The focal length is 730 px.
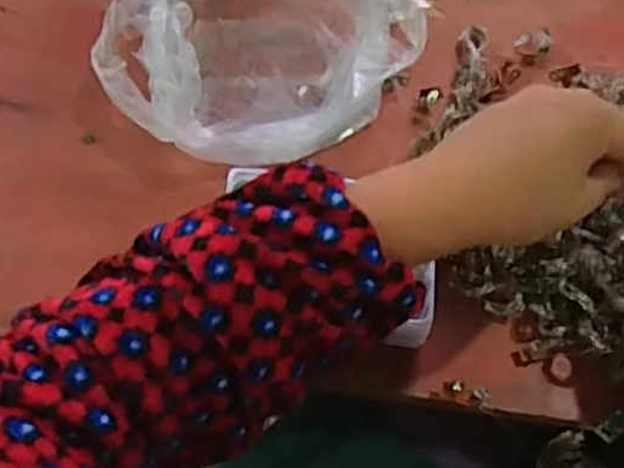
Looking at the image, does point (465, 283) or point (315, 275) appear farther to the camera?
point (465, 283)

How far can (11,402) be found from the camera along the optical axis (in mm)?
276

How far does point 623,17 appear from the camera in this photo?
560mm

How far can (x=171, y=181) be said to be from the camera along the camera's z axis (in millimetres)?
488

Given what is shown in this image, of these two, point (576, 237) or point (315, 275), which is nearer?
point (315, 275)

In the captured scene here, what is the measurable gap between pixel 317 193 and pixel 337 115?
0.19 m

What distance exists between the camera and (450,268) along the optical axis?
443 mm

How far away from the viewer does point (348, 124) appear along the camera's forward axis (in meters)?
0.49

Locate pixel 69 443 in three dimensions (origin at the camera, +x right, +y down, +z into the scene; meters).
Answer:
(-0.092, 0.080, 0.277)

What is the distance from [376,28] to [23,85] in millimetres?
251

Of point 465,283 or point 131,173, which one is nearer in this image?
point 465,283

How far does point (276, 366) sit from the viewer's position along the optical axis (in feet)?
1.00

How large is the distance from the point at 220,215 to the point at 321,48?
0.869 feet

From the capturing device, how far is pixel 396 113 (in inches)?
20.22

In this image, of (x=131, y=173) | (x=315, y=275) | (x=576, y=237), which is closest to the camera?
(x=315, y=275)

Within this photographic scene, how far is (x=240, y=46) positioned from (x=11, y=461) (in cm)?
37.1

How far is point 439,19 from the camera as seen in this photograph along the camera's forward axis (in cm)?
55.8

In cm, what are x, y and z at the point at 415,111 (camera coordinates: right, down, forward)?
(7.4, -8.6, 51.6)

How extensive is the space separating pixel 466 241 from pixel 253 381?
114mm

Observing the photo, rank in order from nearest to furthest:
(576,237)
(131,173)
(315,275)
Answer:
(315,275), (576,237), (131,173)

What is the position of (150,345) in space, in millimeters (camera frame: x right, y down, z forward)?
(-64, 45, 294)

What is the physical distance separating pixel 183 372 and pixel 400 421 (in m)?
0.20

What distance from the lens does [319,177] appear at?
31.4cm
